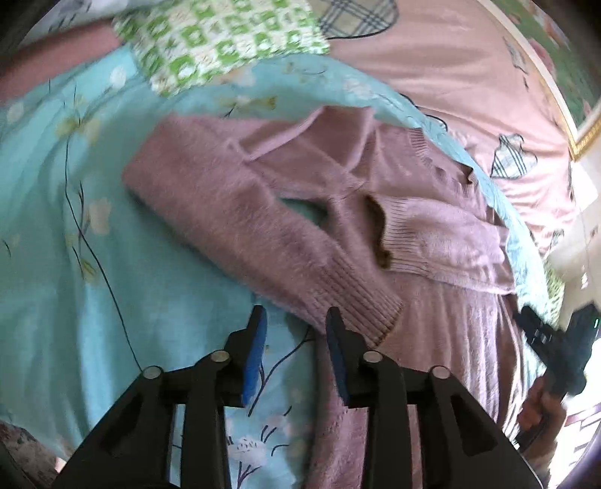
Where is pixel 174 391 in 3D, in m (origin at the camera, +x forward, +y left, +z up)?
(0.061, 0.042, -0.048)

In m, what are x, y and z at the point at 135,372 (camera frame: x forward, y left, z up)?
(0.090, 0.086, -0.065)

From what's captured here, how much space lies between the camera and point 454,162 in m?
0.366

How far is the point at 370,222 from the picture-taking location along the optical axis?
0.204 metres

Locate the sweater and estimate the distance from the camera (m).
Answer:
(376, 225), 0.208 m

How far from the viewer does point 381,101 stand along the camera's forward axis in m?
0.348

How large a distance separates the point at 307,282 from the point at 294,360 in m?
0.050

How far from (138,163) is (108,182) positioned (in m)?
0.041

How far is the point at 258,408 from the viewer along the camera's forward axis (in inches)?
4.34

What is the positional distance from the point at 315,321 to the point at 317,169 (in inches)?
5.31

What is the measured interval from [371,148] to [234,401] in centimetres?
28.9

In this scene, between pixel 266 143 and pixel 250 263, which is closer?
pixel 250 263

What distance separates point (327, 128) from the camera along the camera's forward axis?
0.767ft

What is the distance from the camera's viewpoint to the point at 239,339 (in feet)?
0.280

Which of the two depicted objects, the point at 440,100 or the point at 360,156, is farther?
the point at 440,100

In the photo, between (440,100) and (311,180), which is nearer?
(311,180)

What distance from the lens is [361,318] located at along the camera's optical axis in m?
0.131

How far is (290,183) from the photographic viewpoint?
181 millimetres
